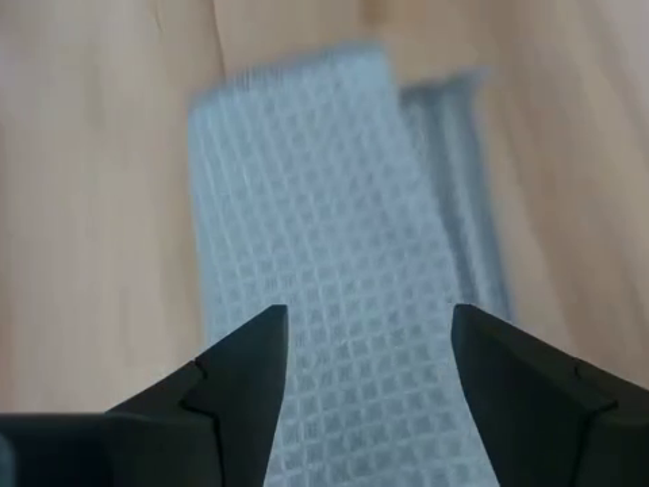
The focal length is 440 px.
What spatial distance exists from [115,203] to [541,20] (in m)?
0.205

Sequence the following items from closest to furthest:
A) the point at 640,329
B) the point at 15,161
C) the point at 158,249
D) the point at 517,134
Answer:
the point at 640,329
the point at 517,134
the point at 158,249
the point at 15,161

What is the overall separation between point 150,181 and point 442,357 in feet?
0.492

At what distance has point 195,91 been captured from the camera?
21.0 centimetres

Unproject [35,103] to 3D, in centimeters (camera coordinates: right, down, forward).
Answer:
(-14.9, -7.2, 23.0)

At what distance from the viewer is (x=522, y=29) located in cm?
18.3

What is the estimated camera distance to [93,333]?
7.69 inches

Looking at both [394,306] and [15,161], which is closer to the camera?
[394,306]

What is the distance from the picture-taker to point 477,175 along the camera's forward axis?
174mm

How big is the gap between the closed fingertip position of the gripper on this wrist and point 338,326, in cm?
6.7

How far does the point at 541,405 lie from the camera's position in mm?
69

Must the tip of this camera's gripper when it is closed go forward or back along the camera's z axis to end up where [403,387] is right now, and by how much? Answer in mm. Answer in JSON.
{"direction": "forward", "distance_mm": 55}

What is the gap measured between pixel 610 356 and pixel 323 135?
0.458ft

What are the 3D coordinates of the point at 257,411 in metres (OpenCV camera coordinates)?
(-0.012, 0.030, 0.078)

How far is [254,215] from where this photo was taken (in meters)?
0.191

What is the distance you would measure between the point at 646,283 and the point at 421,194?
0.088 m

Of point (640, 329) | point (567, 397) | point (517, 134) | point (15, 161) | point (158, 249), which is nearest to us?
point (567, 397)

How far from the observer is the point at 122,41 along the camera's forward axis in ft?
0.742

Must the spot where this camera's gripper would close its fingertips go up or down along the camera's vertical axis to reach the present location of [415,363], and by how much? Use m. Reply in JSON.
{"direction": "down", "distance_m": 0.026}

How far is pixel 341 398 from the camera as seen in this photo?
0.167m

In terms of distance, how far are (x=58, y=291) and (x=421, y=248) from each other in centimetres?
16.4

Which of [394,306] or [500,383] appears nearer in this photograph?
[500,383]

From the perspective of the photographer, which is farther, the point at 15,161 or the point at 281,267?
the point at 15,161

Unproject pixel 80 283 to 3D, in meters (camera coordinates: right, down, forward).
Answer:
(-0.111, 0.018, 0.202)

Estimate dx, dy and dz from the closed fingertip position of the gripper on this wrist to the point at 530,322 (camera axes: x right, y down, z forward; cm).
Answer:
(6.2, 1.0, 5.0)

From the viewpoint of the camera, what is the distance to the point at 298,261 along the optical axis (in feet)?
0.599
